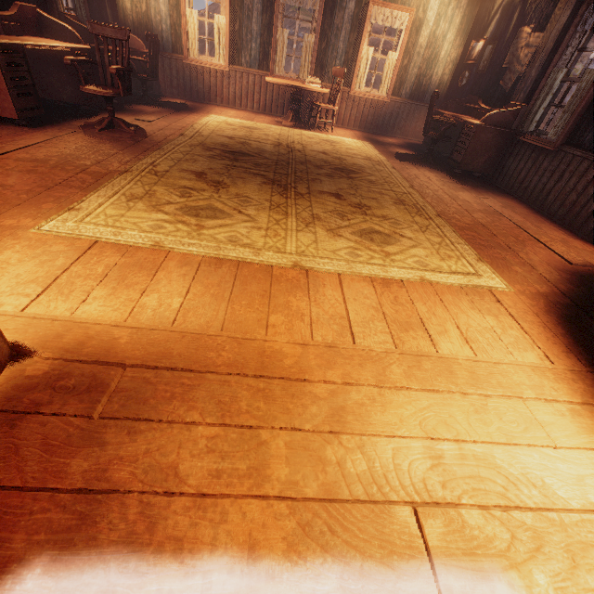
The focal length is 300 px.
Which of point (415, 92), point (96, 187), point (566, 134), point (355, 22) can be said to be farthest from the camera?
point (415, 92)

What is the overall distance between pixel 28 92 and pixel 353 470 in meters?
5.37

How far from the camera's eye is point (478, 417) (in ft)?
4.59

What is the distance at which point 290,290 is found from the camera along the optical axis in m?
1.95

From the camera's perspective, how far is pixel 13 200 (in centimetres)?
228

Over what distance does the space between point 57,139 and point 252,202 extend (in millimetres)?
2718

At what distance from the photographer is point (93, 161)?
126 inches

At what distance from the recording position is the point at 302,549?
917mm

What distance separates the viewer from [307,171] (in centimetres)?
399

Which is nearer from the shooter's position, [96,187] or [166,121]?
[96,187]

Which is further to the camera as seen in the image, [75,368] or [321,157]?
[321,157]

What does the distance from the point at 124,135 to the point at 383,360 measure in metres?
4.66

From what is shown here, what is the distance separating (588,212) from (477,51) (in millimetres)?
4959

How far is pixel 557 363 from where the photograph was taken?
1.79 m

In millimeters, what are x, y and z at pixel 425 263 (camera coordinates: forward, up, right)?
(2471, 282, 1069)

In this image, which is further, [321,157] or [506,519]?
[321,157]

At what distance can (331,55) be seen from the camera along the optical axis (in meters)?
7.02

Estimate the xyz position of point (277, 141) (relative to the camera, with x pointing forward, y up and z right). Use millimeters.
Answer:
(5137, 2689, -329)

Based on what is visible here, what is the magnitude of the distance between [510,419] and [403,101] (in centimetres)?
847

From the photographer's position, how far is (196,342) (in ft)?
4.86

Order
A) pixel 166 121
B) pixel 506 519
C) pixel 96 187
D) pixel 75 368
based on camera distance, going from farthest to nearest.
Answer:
pixel 166 121
pixel 96 187
pixel 75 368
pixel 506 519

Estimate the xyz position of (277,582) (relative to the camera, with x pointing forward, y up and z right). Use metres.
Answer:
(0.85, -0.82, -0.05)

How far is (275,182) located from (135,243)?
1.90m
